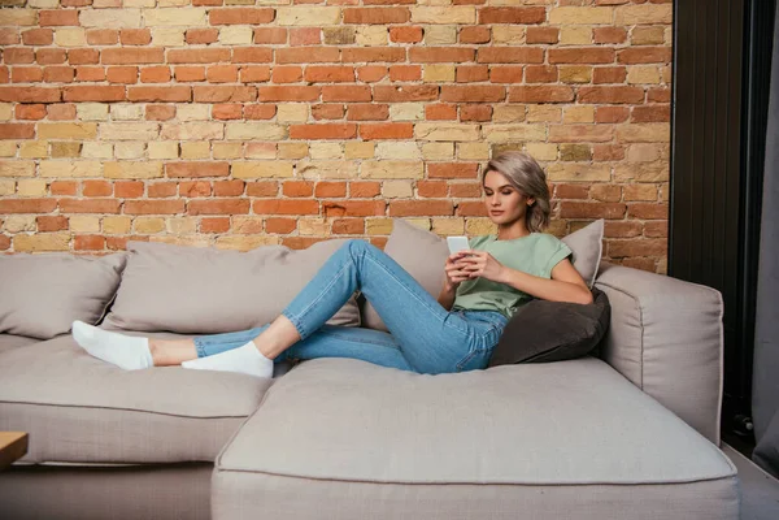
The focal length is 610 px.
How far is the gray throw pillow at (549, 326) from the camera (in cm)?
163.3
